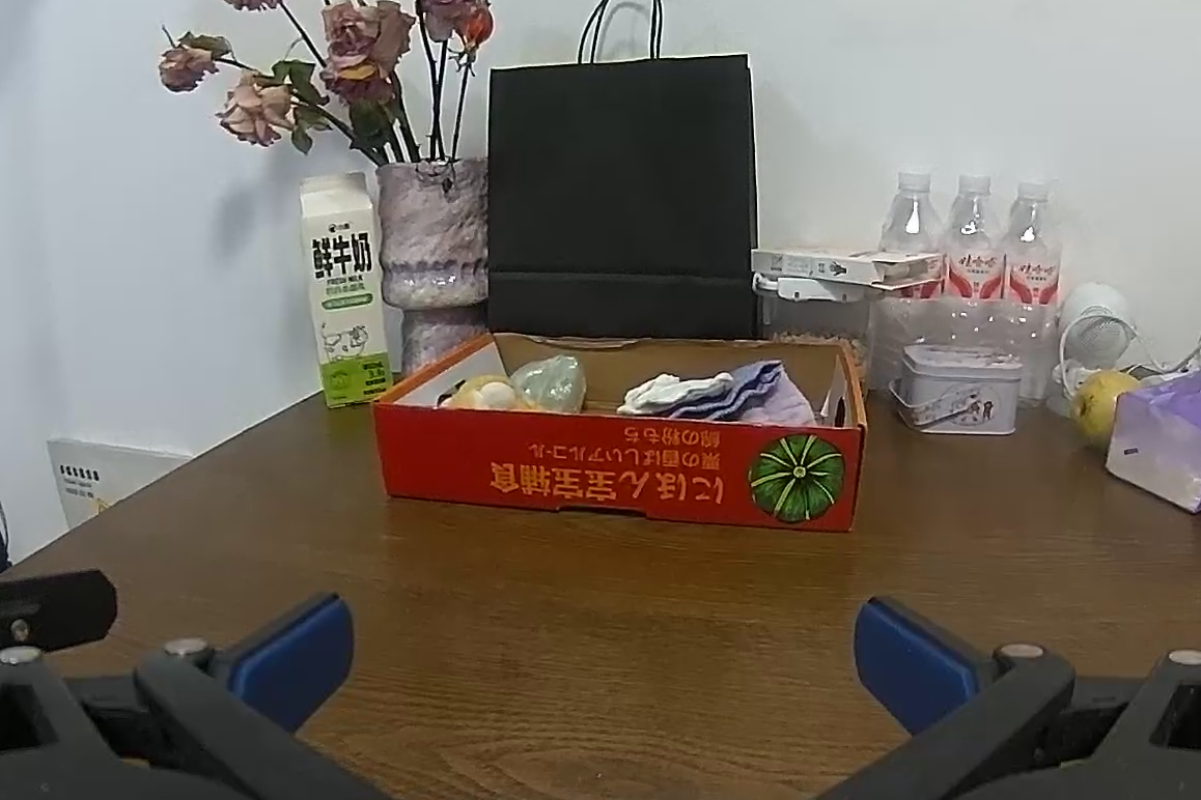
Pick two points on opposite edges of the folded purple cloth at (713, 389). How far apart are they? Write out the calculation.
True size ≈ 11.6 cm
Endpoints: (636, 385), (803, 395)
Apparent size = √((803 - 636)² + (395 - 385)²) = 167 px
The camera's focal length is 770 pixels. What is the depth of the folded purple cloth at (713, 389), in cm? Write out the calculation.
Distance = focal length × true size / apparent size = 770 × 11.6 / 167 = 53.5 cm
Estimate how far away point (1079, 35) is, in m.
0.607
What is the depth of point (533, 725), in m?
0.308
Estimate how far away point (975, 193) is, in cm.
67.2
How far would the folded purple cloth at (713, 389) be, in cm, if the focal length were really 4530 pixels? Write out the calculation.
Distance = focal length × true size / apparent size = 4530 × 11.6 / 167 = 314.7 cm
